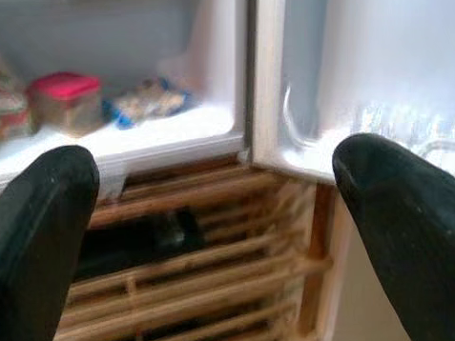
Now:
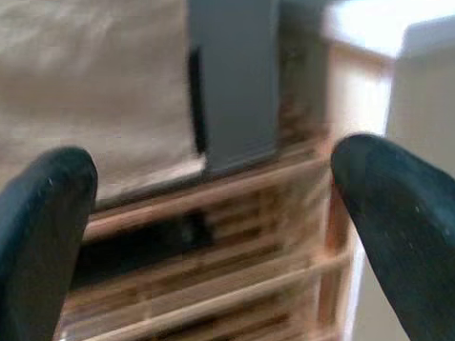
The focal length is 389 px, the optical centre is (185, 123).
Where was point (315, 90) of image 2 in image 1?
hidden
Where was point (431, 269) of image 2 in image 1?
on the gripper
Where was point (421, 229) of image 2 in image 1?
on the gripper
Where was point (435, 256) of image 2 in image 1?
on the gripper
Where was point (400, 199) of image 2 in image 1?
on the gripper
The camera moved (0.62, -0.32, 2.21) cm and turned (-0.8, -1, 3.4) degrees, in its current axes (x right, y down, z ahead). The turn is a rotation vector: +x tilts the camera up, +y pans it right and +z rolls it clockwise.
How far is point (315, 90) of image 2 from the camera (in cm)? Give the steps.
Match in image 1: hidden, so can't triangulate
Estimated depth ≈ 52.0 cm
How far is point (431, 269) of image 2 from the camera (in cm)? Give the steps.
Match in image 1: it moves with the camera, so can't triangulate
Estimated depth ≈ 6.6 cm
